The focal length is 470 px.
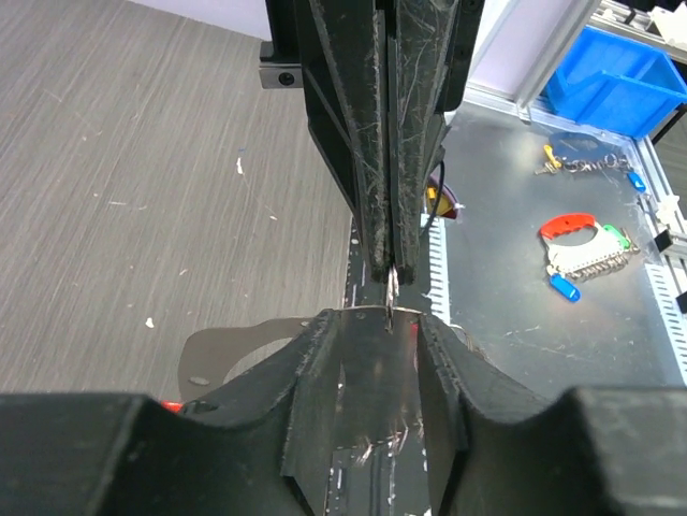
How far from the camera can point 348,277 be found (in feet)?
1.804

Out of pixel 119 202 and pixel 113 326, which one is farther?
pixel 119 202

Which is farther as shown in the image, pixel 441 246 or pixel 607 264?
pixel 607 264

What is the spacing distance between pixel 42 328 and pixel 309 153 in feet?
1.215

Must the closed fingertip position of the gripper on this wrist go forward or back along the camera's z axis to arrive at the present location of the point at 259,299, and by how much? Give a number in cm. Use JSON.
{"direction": "forward", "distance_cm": 36.2}

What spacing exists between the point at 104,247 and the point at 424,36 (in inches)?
18.60

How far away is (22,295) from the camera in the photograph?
1.514 feet

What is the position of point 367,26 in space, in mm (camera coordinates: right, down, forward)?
(7, -60, 120)

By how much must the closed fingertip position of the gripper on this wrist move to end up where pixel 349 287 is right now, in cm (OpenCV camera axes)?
(-0.3, 1.6, 39.4)

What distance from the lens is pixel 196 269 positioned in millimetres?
514

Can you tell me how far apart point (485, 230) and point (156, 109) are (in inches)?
18.60

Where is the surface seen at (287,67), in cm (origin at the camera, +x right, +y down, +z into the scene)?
(-2.0, -7.1, 17.5)

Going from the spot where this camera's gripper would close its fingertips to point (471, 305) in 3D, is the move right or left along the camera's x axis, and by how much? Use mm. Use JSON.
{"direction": "right", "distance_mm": 149}

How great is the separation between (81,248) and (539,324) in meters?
0.532

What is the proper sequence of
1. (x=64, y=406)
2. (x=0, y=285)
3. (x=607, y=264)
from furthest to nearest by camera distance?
(x=607, y=264), (x=0, y=285), (x=64, y=406)

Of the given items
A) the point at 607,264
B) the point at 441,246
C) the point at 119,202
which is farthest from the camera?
the point at 607,264

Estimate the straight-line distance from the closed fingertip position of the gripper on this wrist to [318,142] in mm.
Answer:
69

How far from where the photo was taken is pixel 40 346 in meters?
0.439

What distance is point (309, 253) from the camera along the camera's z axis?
55.7 cm

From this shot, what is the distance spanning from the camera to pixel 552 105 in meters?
0.858

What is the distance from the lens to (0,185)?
51.9 centimetres

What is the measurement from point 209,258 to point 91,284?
115 mm

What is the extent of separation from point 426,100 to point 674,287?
0.735 meters

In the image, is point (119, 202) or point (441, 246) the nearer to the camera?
point (119, 202)

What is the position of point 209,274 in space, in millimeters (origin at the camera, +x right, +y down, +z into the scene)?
(-142, 18, 514)

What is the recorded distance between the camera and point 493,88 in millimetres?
831

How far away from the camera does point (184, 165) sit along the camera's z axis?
23.16 inches
